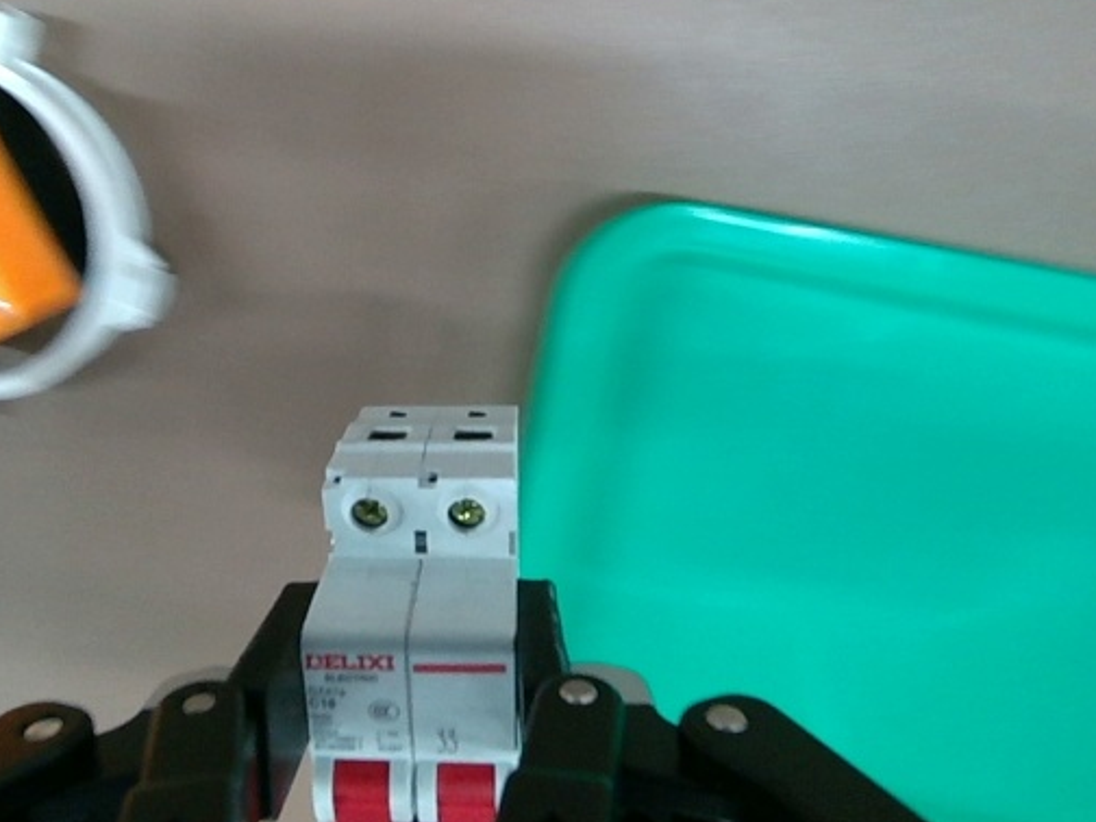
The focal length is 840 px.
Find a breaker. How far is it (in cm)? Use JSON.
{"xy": [409, 629], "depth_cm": 14.0}
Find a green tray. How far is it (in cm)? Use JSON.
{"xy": [840, 468], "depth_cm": 29.2}
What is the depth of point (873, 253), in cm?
26.1
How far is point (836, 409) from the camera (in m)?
0.29
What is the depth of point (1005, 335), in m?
0.27
